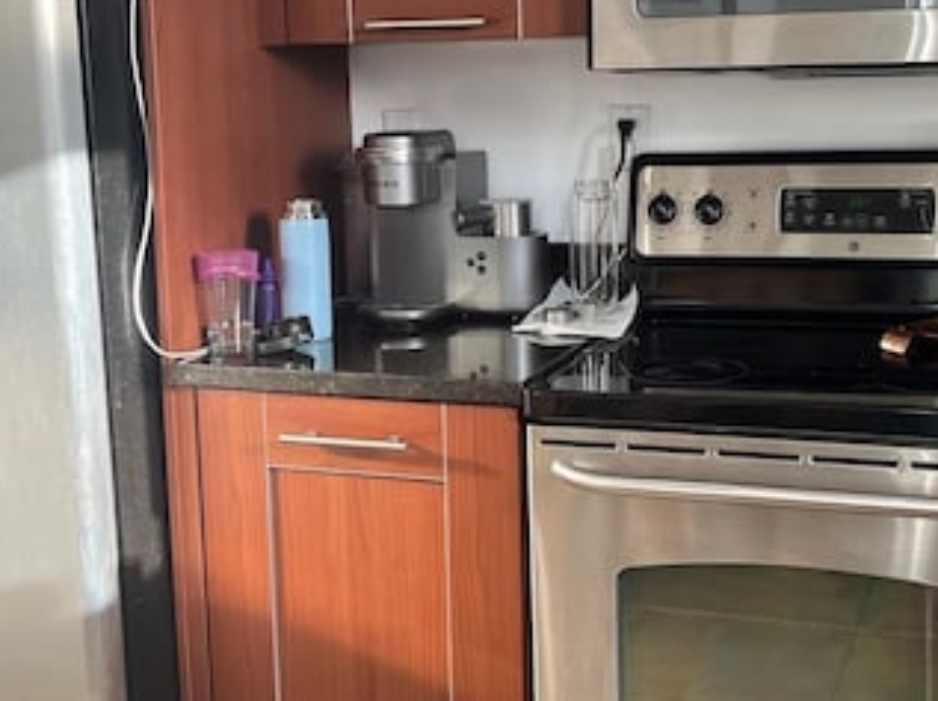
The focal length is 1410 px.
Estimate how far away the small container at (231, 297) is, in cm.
216.8
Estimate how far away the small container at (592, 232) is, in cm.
246.5
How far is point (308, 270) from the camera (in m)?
2.287
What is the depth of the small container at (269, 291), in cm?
228.1
